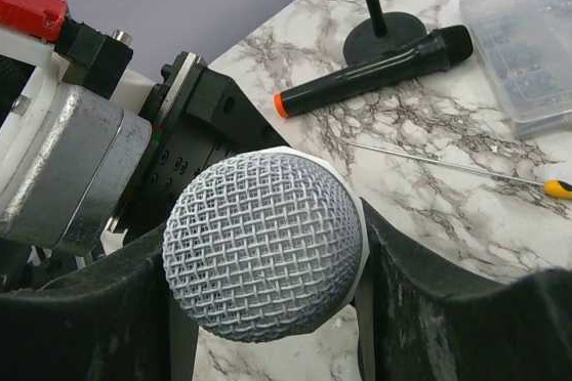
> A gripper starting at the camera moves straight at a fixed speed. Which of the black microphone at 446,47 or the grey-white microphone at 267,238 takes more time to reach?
the black microphone
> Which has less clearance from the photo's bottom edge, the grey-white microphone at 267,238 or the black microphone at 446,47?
the grey-white microphone
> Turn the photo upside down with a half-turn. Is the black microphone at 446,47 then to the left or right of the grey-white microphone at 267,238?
left
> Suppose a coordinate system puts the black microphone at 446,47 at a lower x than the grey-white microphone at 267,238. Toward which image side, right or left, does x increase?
left
